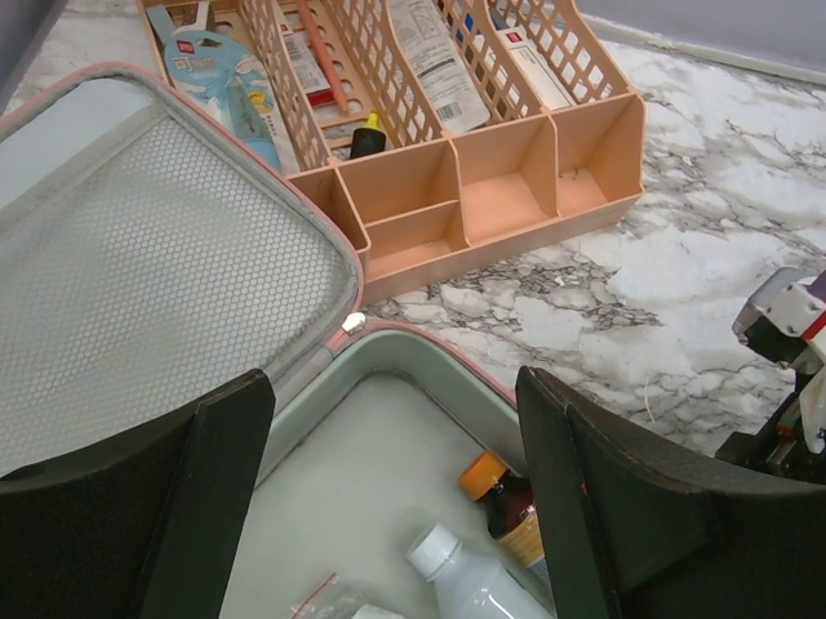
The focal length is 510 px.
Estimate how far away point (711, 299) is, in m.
0.427
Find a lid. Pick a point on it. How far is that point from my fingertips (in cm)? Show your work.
Where the fingertips would meet: pixel (393, 379), depth ≈ 14.9 cm
Lid: pixel (483, 473), depth ≈ 30.3 cm
Forward = object depth - fingertip depth = 30.3 - 14.9 = 15.4 cm
Right of the fingertips ≈ 4.7 cm
Down from the fingertips ≈ 7.6 cm
Straight-line distance = √(forward² + right² + down²) = √(15.4² + 4.7² + 7.6²) = 17.8 cm
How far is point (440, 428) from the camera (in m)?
0.342
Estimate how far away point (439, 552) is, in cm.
28.1
